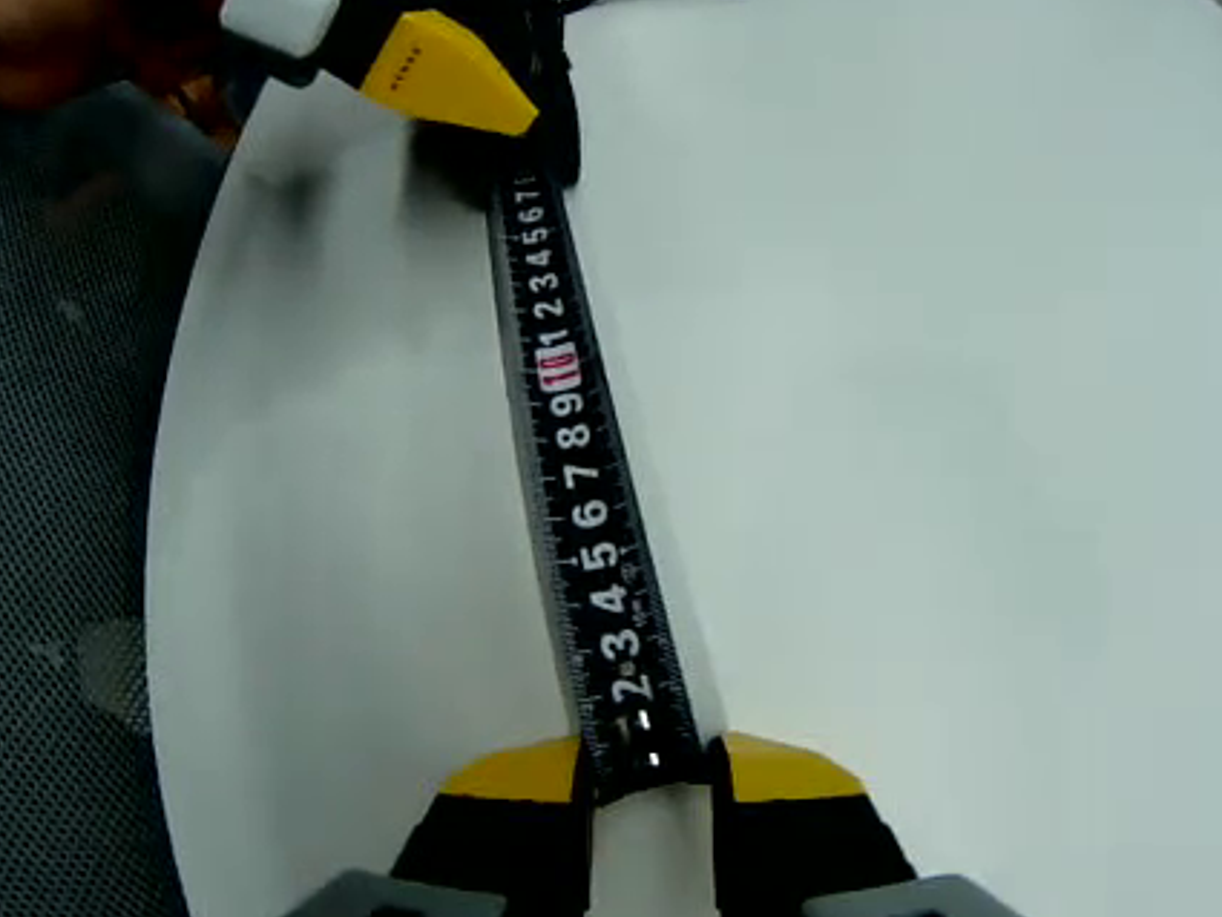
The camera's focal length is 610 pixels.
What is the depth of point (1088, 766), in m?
0.115
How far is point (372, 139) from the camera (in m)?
0.224
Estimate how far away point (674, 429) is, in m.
0.159
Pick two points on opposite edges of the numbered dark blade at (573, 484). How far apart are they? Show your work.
Actual span ≈ 2.4 cm
Edges: (526, 497), (627, 471)
Span in pixels = √((627 - 526)² + (497 - 471)²) = 104 px
